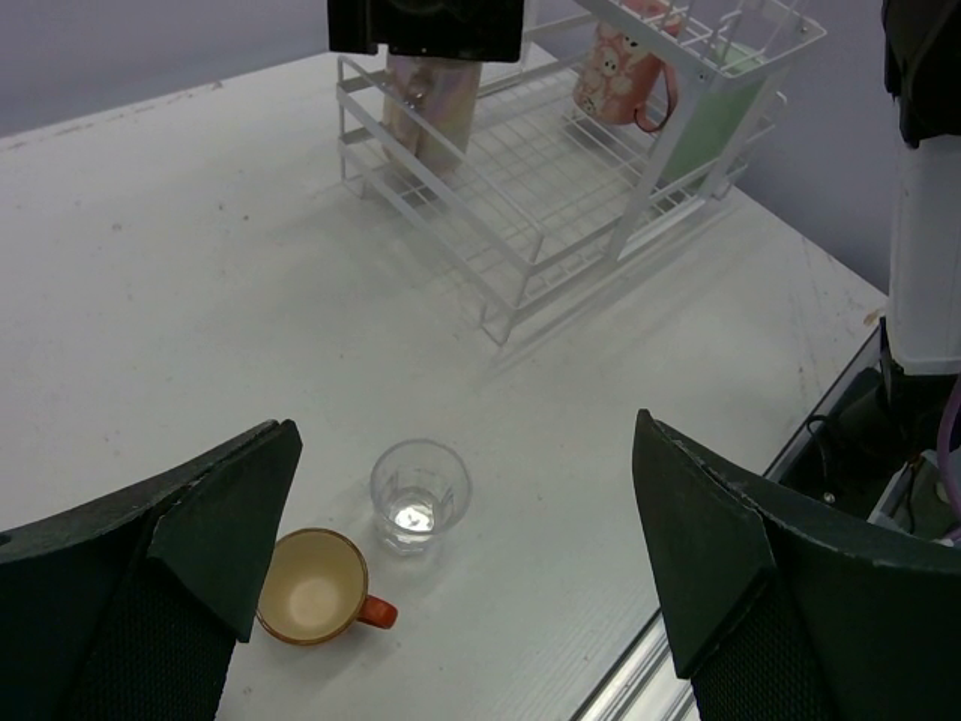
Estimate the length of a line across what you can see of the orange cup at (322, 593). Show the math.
Physical span ≈ 6.3 cm
Opposite edges: (309, 529), (332, 637)
Span in the image = √((332 - 309)² + (637 - 529)²) = 110 px
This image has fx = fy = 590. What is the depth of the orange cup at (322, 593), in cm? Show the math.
Distance from the camera = focal length · physical span / span in the image = 590 · 6.3 / 110 = 33.8 cm
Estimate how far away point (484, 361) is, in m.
0.513
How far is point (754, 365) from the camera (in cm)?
57.6
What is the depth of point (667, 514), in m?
0.121
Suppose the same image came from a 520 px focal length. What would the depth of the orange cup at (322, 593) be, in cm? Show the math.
Distance from the camera = focal length · physical span / span in the image = 520 · 6.3 / 110 = 29.8 cm
